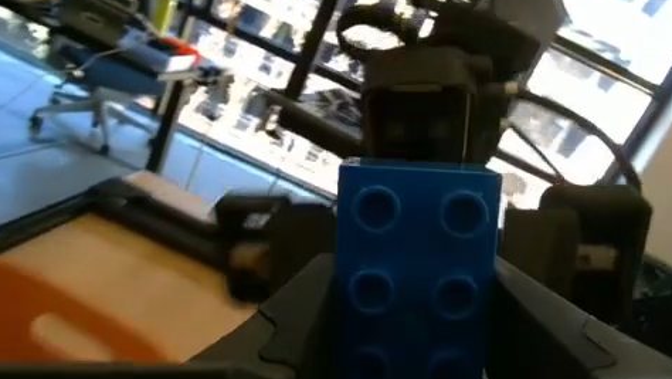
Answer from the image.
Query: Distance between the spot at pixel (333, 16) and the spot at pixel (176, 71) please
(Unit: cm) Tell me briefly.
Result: Around 115 cm, point to point.
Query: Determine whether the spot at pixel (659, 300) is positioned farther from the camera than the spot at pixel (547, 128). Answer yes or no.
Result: No
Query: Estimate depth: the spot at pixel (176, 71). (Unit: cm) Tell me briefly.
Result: Looks like 203 cm.
